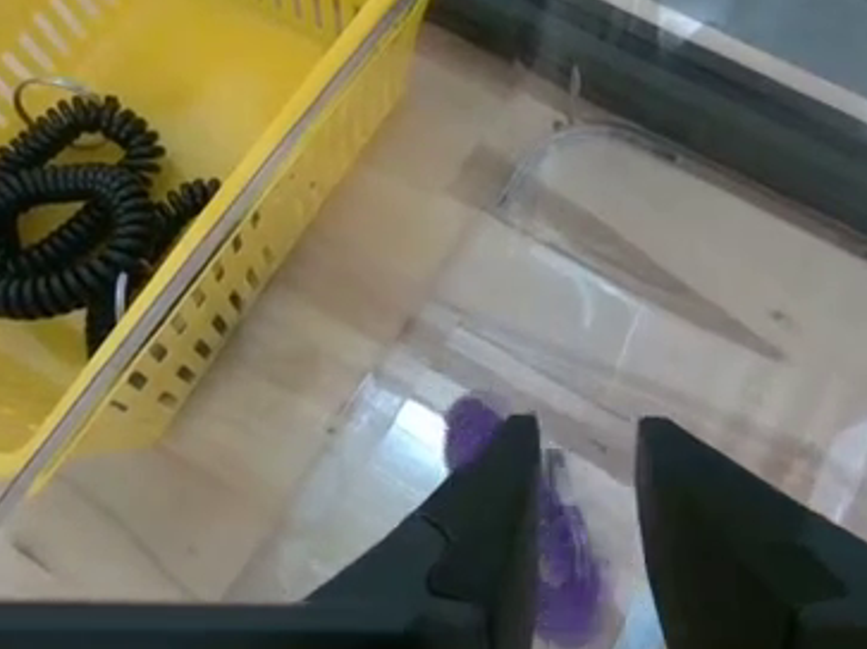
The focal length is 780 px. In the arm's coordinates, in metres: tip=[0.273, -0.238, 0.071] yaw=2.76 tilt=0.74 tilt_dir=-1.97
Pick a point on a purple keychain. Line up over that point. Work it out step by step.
Purple keychain: pixel (560, 557)
Going straight down, the gripper lands at: (552, 514)
Gap right in the image ≈ 0.002 m
Gap up in the image ≈ -0.010 m
Image right, in the arm's axes = (cos(yaw), sin(yaw)) = (cos(2.76), sin(2.76)) = (-0.928, 0.372)
Image up, in the arm's axes = (-sin(yaw), cos(yaw)) = (-0.372, -0.928)
Move = gap right · image right + gap up · image up = 0.002 · (-0.928, 0.372) + (-0.010) · (-0.372, -0.928) = (0.002, 0.010) m
Goal = tip + move = (0.273, -0.238) + (0.002, 0.010) = (0.275, -0.228) m
Distance to move = √(0.002² + 0.010²) = 0.010 m
Lined up before moving (within 0.02 m)? 0.010 < 0.02, so yes
